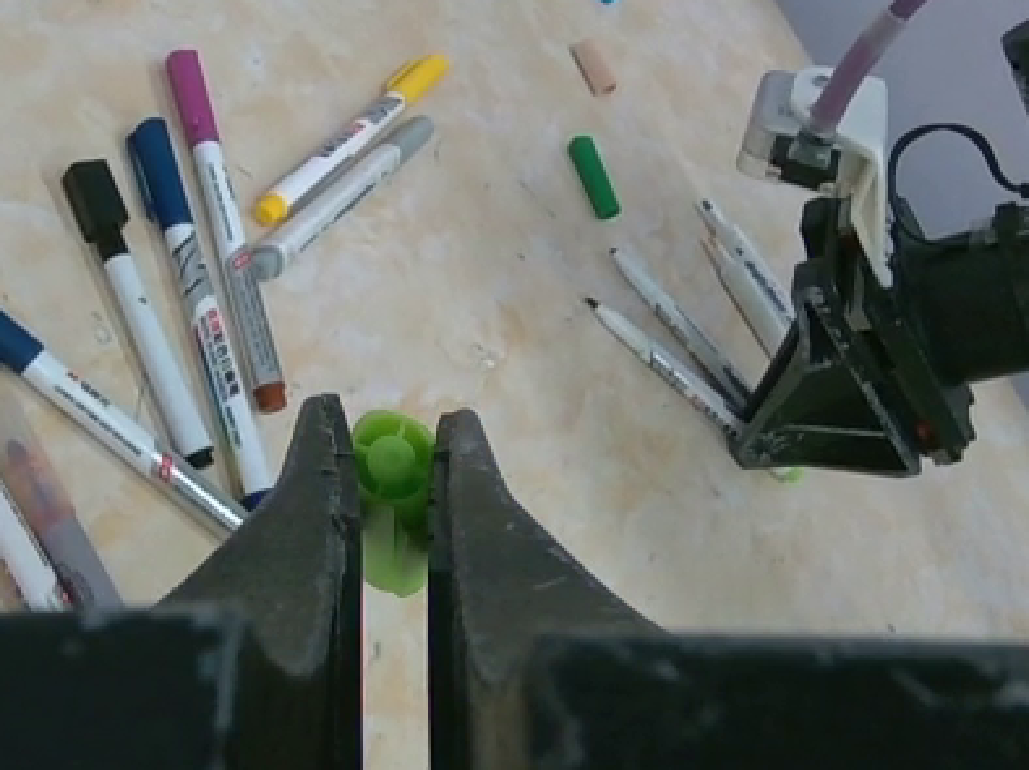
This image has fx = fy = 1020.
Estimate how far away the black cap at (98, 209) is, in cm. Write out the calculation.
Real size ~ 3.2 cm
Opposite edges: (80, 163), (117, 255)
Size in pixels = sqrt((117 - 80)**2 + (255 - 163)**2) = 99 px
Distance from the camera = focal length * real size / size in pixels = 1020 * 3.2 / 99 = 33.0 cm
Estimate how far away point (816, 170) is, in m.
0.352
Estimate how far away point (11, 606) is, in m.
0.271
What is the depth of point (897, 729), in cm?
3.2
